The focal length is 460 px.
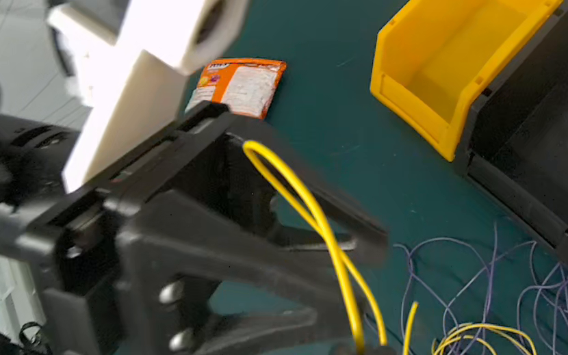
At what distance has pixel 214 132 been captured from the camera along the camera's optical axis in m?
0.189

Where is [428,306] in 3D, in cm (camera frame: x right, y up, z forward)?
(12.7, -10.1, 39.9)

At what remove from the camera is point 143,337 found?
7.08 inches

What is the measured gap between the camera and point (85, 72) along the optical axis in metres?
0.185

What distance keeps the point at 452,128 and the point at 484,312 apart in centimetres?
14.2

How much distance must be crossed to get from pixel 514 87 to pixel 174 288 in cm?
31.4

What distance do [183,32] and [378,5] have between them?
1.570 ft

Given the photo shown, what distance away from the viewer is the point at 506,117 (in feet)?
1.242

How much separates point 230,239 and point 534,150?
0.333 metres

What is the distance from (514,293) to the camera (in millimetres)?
367

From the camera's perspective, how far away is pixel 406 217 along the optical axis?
43.8 centimetres

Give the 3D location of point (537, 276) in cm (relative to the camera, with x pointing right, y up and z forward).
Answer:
(20.8, -7.5, 36.2)

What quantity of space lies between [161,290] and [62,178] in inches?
2.71

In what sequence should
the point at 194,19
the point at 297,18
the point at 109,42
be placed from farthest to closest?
the point at 297,18, the point at 109,42, the point at 194,19

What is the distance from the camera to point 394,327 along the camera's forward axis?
40.7 centimetres

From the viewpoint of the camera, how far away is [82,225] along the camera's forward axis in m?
0.171

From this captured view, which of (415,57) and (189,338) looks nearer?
(189,338)

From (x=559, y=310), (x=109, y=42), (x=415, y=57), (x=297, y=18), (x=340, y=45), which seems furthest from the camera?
(x=297, y=18)

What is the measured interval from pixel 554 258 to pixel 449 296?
0.091 meters

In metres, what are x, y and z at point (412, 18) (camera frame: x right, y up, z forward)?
(0.130, 0.147, 0.430)

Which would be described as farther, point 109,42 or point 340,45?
point 340,45

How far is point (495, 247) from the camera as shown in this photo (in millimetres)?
385

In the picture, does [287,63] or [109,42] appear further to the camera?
[287,63]
